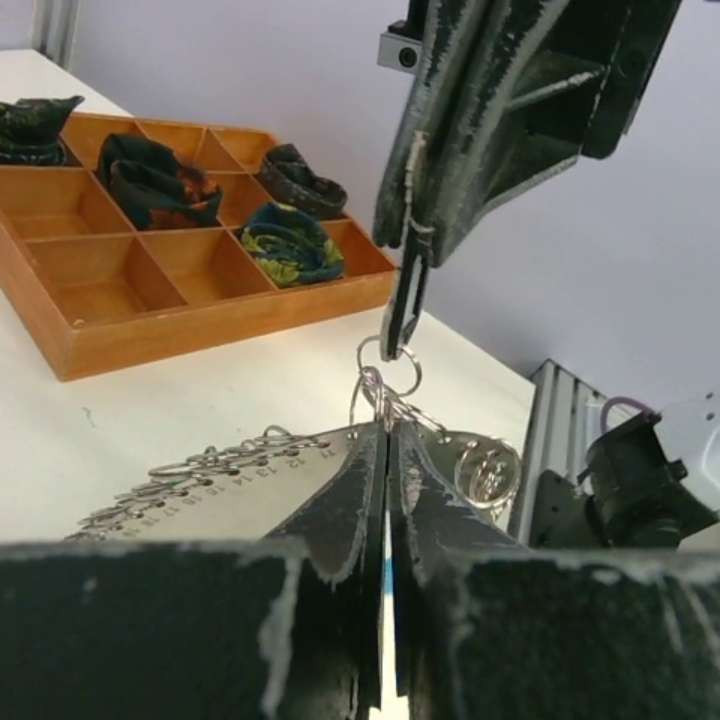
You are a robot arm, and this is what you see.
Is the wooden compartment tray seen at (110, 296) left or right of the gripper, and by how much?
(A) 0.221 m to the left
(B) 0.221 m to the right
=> A
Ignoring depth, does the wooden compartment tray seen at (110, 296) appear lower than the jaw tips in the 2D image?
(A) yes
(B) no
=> B
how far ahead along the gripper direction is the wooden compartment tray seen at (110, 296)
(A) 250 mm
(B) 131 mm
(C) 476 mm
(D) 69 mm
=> A
